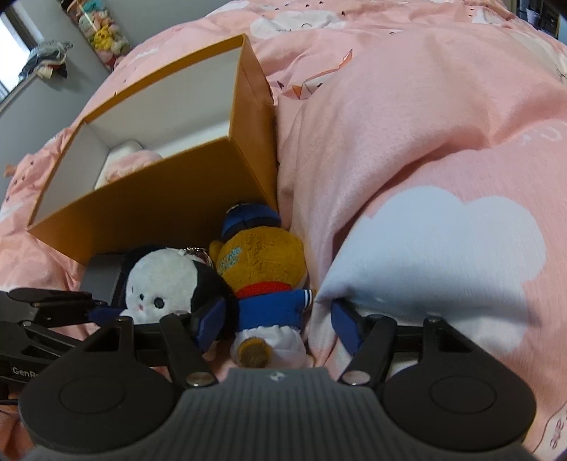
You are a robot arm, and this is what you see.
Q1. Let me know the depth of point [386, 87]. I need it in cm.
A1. 14.4 cm

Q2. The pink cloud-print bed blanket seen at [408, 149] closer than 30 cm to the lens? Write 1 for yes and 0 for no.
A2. 1

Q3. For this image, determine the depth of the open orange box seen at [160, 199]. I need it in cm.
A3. 19.2 cm

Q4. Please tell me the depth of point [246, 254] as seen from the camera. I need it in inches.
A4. 6.9 in

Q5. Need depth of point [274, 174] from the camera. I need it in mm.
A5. 239 mm

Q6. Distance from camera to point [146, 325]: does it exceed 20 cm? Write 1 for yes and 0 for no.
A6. 0

